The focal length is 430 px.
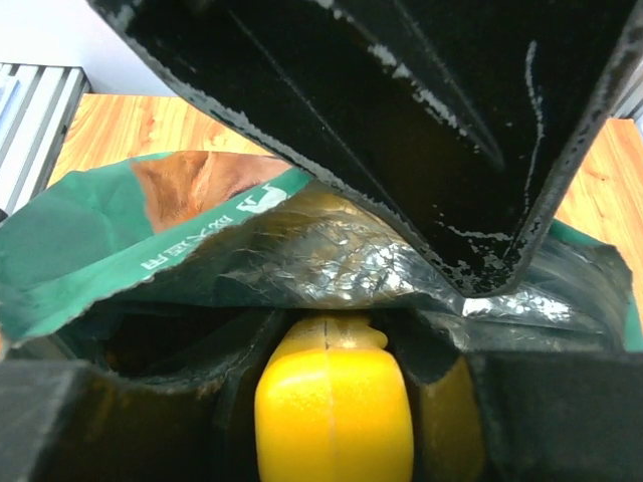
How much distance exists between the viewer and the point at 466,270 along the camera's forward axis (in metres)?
0.081

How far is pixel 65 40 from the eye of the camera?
51.5 centimetres

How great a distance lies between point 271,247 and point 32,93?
570mm

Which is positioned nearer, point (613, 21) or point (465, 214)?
point (613, 21)

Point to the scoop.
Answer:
(333, 407)

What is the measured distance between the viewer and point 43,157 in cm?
48.6

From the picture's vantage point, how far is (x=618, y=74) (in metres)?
0.043

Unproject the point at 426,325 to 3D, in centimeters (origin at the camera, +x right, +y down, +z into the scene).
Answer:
(2.4, 1.9, 9.5)

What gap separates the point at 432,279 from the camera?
3.67 inches

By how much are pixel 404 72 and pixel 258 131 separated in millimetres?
22

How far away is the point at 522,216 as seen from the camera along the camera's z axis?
0.066m

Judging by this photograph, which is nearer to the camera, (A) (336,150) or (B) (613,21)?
(B) (613,21)

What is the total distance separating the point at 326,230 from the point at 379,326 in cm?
2.5

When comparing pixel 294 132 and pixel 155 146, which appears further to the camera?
pixel 155 146

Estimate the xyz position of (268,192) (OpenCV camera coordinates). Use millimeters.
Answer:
(-11, -10, 92)

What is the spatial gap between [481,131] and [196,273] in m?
0.063

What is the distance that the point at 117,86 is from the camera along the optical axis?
0.563m

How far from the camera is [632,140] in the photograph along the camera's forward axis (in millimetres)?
528
